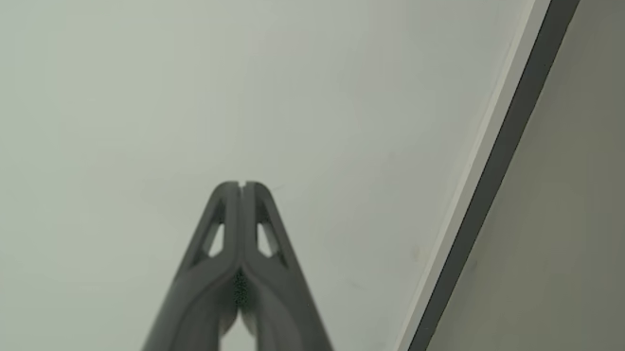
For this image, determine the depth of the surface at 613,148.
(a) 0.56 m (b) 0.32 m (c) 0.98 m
(a) 0.56 m
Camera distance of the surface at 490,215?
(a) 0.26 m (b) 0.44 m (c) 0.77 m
(c) 0.77 m
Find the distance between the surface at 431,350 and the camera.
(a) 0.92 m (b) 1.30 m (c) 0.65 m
(a) 0.92 m
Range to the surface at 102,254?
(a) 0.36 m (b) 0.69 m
(b) 0.69 m
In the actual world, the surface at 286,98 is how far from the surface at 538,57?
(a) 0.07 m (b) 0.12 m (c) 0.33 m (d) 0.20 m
(c) 0.33 m
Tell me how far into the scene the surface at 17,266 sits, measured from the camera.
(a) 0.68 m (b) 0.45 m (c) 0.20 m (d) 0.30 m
(a) 0.68 m
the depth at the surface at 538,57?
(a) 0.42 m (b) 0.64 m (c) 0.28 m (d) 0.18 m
(b) 0.64 m
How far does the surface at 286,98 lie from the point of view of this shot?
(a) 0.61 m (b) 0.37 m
(a) 0.61 m
